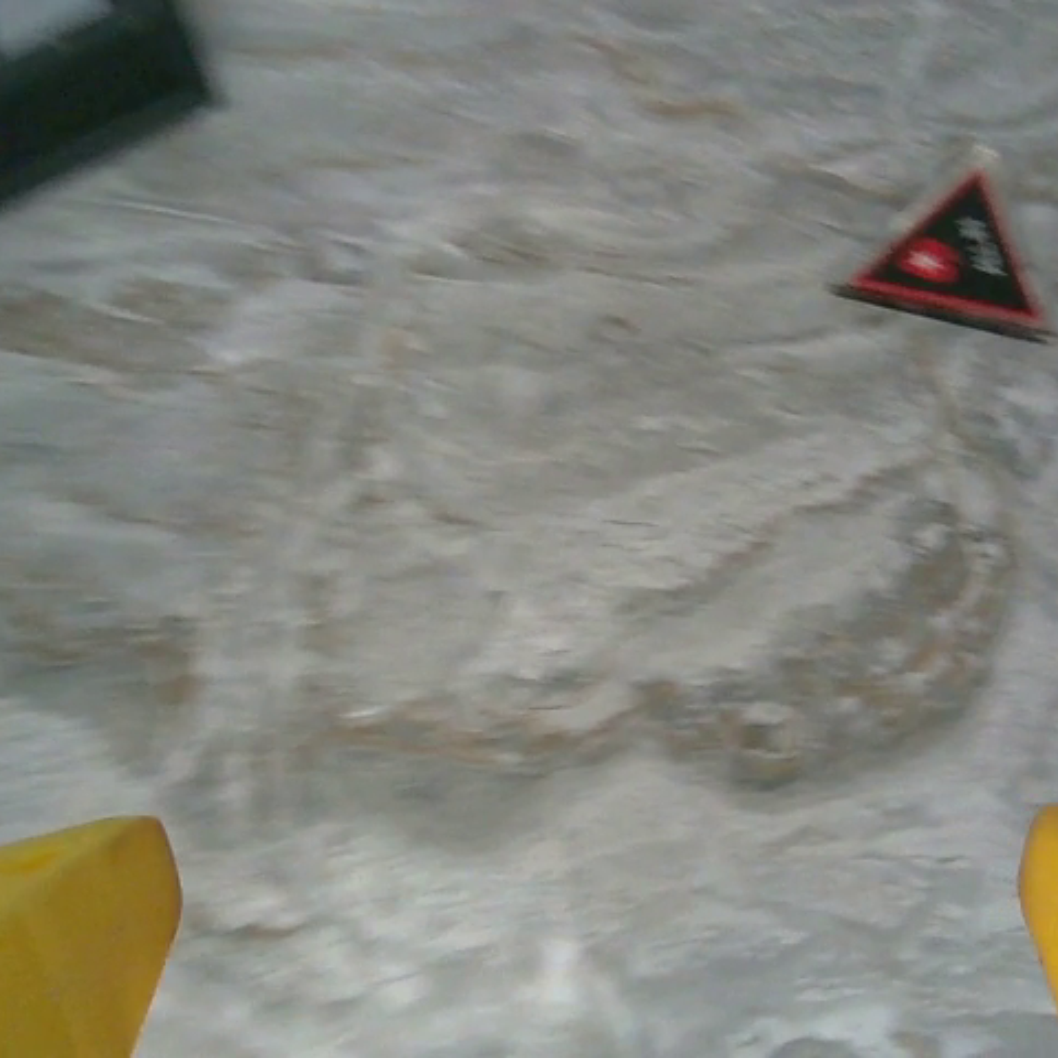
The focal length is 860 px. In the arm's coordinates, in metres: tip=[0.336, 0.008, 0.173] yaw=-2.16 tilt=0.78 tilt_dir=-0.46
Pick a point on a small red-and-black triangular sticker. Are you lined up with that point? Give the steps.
Small red-and-black triangular sticker: pixel (957, 254)
Going straight down, the gripper lands at: (672, 834)
Error right in the picture ≈ 0.099 m
Error up in the picture ≈ 0.171 m
Picture right, in the arm's axes = (cos(yaw), sin(yaw)) = (cos(-2.16), sin(-2.16)) = (-0.556, -0.831)
Picture up, in the arm's axes = (-sin(yaw), cos(yaw)) = (0.831, -0.556)
Move = error right × picture right + error up × picture up = 0.099 × (-0.556, -0.831) + 0.171 × (0.831, -0.556) = (0.087, -0.177) m
New position = tip + move = (0.336, 0.008) + (0.087, -0.177) = (0.423, -0.169) m
Distance to move = √(0.087² + (-0.177)²) = 0.197 m
Lined up (within 0.02 m)? 0.197 ≥ 0.02, so no
